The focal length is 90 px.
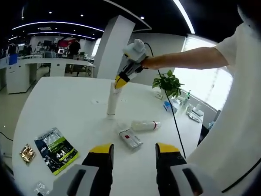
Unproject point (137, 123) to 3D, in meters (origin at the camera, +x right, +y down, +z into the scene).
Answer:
(0.032, 0.120, 0.423)

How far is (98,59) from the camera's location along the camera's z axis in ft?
8.48

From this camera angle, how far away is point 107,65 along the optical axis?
263.0 centimetres

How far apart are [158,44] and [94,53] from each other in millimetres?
4314

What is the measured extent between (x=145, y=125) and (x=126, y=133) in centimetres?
12.6

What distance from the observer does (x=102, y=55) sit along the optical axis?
2410 mm

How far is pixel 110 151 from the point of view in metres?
0.09

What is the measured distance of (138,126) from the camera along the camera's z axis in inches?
16.41

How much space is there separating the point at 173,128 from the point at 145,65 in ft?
1.44

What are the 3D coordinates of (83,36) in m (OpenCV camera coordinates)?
(-3.263, -4.238, 4.671)

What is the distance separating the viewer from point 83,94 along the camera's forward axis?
1.873 feet

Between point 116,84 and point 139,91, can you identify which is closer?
point 116,84

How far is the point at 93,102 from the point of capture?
0.53 meters

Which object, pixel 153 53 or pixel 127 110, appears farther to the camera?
pixel 153 53

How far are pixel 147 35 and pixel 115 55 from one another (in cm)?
158.7

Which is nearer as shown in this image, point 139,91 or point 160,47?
point 139,91

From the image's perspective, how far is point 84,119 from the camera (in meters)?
0.36

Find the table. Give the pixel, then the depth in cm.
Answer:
(55,100), 39.3 cm
